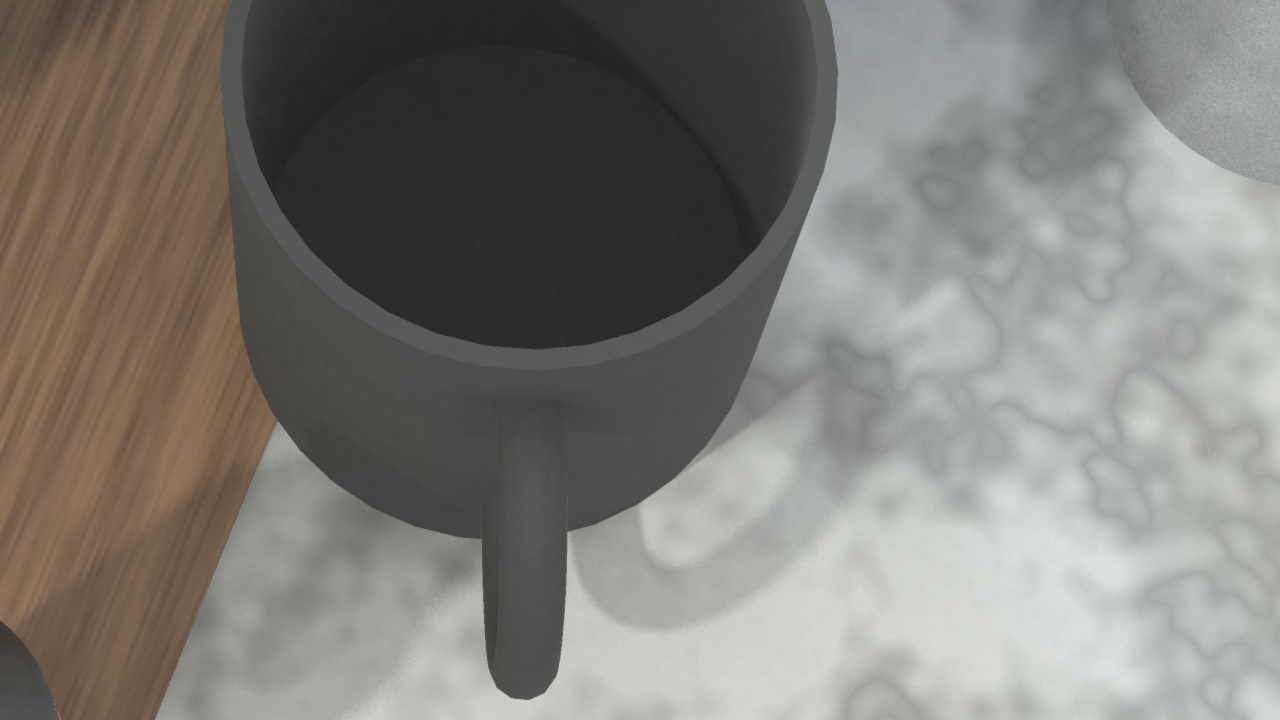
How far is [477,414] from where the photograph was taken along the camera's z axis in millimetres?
600

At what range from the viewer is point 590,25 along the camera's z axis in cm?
68.1

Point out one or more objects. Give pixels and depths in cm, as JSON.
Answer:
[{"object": "mug", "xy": [516, 242], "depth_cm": 68.9}]

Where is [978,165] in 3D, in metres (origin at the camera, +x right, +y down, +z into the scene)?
(0.058, -0.033, 0.703)

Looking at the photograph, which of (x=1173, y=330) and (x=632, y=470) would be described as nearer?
(x=632, y=470)

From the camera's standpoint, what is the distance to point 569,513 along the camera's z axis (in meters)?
0.667

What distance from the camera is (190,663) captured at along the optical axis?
671mm

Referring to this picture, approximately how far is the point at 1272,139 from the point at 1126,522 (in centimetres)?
6.9

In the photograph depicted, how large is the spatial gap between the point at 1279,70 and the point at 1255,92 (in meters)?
0.013

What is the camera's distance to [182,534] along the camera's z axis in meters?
0.676

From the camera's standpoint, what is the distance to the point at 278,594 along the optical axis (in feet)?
2.214

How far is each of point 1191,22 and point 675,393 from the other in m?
0.118

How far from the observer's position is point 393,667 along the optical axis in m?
0.673

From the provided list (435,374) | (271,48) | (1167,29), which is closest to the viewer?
(435,374)

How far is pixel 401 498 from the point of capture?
66.4 centimetres

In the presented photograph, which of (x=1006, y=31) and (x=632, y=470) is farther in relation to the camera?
(x=1006, y=31)

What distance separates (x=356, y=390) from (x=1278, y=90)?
6.41 inches

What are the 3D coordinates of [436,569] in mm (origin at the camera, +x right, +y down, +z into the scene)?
(-34, 35, 678)
